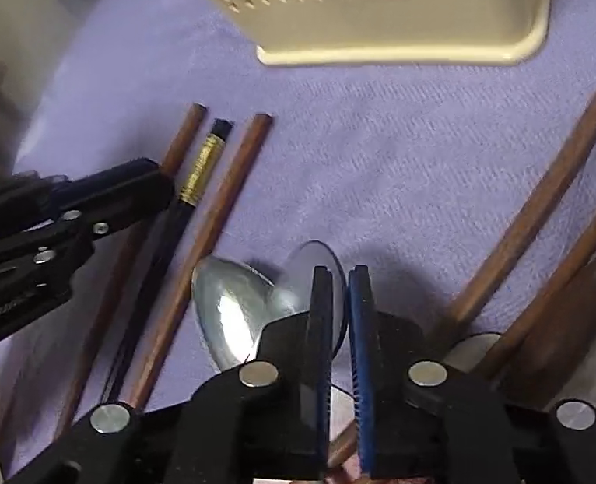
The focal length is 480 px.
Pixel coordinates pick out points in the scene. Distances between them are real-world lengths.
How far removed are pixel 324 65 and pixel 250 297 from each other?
0.339ft

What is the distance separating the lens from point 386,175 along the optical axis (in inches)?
6.12

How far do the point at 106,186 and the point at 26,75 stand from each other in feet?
3.422

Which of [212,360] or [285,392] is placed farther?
[212,360]

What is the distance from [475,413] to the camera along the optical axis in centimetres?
6.9

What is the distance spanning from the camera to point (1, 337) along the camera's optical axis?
0.467 ft

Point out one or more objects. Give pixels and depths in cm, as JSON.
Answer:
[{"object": "dark wooden spoon", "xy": [570, 318], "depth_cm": 9.9}]

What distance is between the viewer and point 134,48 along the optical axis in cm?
30.4

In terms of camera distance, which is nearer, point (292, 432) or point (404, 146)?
point (292, 432)

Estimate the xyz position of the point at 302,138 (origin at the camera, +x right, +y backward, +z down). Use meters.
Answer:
(0.002, -0.182, -0.040)

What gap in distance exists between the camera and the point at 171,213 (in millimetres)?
208

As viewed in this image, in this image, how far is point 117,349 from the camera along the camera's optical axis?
19.9 cm

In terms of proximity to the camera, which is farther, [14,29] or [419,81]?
[14,29]

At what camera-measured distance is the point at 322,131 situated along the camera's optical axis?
17.8 centimetres

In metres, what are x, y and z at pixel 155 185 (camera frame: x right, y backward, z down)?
(-0.062, -0.199, -0.023)

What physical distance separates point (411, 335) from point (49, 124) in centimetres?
35.0

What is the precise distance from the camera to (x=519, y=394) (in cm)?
10.3

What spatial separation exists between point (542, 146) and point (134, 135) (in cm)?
21.0
